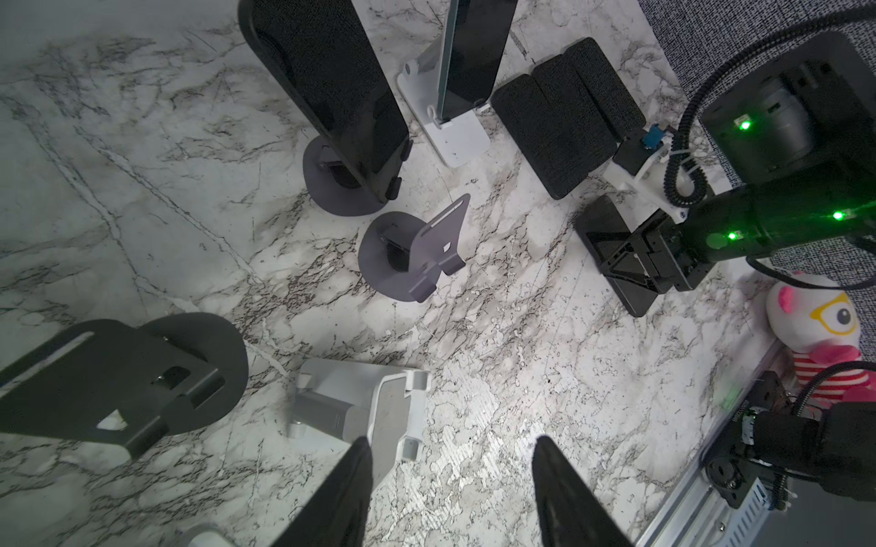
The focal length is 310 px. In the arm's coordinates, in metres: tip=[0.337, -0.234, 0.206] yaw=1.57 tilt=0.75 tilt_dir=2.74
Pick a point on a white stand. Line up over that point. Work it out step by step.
White stand: pixel (457, 137)
Where the gripper would land: (389, 403)
Error right in the image ≈ 0.080 m
Error up in the image ≈ 0.247 m
Image right, in the arm's axes = (cos(yaw), sin(yaw)) = (cos(1.57), sin(1.57)) = (0.001, 1.000)
Image up, in the arm's axes = (-sin(yaw), cos(yaw)) = (-1.000, 0.001)
Move = error right × image right + error up × image up = 0.080 × (0.001, 1.000) + 0.247 × (-1.000, 0.001) = (-0.247, 0.080) m
Goal = tip + move = (0.337, -0.234) + (-0.247, 0.080) = (0.090, -0.154) m
Length of the move = √((-0.247)² + 0.080²) = 0.260 m
Lined up already (within 0.02 m)? 0.260 ≥ 0.02, so no
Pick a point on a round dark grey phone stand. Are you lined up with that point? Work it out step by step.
Round dark grey phone stand: pixel (341, 194)
Where the gripper would land: (389, 403)
Error right in the image ≈ -0.037 m
Error up in the image ≈ 0.169 m
Image right, in the arm's axes = (cos(yaw), sin(yaw)) = (cos(1.57), sin(1.57)) = (0.001, 1.000)
Image up, in the arm's axes = (-sin(yaw), cos(yaw)) = (-1.000, 0.001)
Move = error right × image right + error up × image up = -0.037 × (0.001, 1.000) + 0.169 × (-1.000, 0.001) = (-0.169, -0.037) m
Goal = tip + move = (0.337, -0.234) + (-0.169, -0.037) = (0.168, -0.271) m
Length of the move = √((-0.169)² + (-0.037)²) = 0.173 m
Lined up (within 0.02 m)? 0.173 ≥ 0.02, so no
